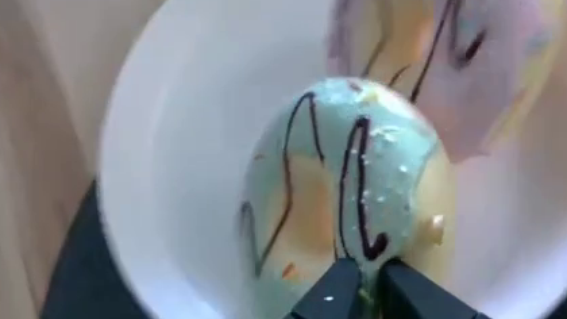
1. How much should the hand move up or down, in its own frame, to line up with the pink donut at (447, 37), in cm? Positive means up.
5.5
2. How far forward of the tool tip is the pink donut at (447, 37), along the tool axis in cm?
4.5
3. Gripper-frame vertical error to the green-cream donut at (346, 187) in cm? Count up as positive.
2.0
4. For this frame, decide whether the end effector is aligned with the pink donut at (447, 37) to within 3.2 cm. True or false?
false
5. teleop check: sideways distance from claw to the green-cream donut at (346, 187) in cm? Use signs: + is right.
-0.7
